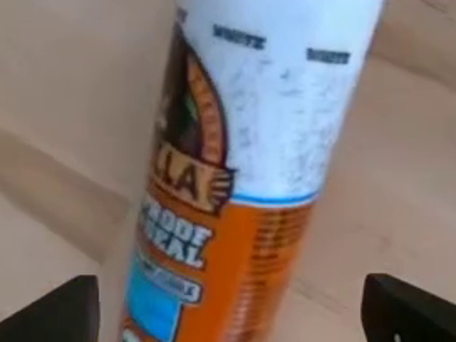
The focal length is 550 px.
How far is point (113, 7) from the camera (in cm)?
17.6
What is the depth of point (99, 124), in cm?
19.5
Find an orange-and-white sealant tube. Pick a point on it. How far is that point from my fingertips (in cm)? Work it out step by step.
Where the fingertips would meet: pixel (240, 295), depth ≈ 10.9 cm
Orange-and-white sealant tube: pixel (277, 17), depth ≈ 11.6 cm
Forward = object depth - fingertip depth = 11.6 - 10.9 = 0.7 cm
Right of the fingertips ≈ 0.9 cm
Down from the fingertips ≈ -5.8 cm
Distance = sqrt(forward^2 + right^2 + down^2) = sqrt(0.7^2 + 0.9^2 + (-5.8)^2) = 5.9 cm
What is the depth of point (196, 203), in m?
0.140
